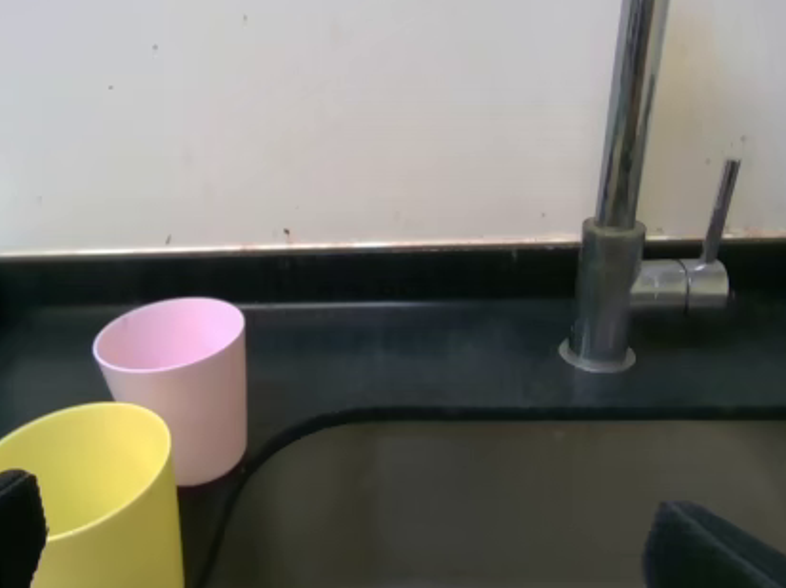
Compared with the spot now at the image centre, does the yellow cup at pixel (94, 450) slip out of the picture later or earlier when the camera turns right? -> Earlier
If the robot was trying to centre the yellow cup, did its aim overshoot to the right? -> Yes
